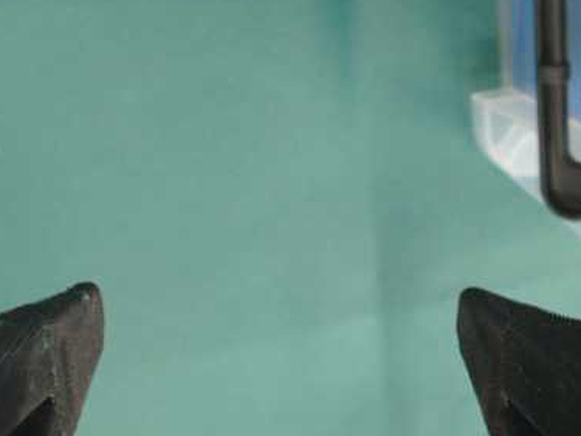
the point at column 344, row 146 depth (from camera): 15.9 inches
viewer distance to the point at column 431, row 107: 16.0 inches
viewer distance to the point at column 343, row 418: 17.6 inches
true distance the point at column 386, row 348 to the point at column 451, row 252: 2.1 inches
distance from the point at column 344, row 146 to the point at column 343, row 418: 5.0 inches
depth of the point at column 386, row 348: 17.3 inches
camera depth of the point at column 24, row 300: 15.6 inches
